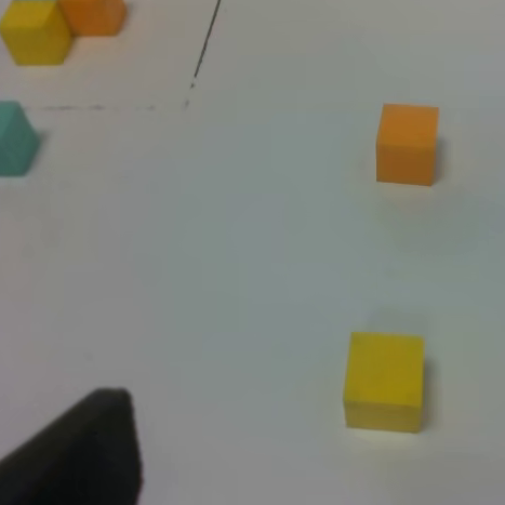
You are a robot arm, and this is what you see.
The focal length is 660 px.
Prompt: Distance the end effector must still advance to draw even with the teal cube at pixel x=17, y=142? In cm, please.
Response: The along-axis distance from the fingertips to the teal cube at pixel x=17, y=142 works out to 31.5 cm.

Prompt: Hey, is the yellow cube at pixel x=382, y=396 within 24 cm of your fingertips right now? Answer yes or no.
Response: Yes.

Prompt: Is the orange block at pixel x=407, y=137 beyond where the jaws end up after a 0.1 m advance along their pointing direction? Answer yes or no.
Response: Yes.

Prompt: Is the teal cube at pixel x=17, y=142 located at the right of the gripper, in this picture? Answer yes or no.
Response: No.

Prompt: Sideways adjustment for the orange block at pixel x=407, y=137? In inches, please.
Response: Lining my fingers up with the orange block at pixel x=407, y=137 takes a sideways move of 1.7 in to the right.

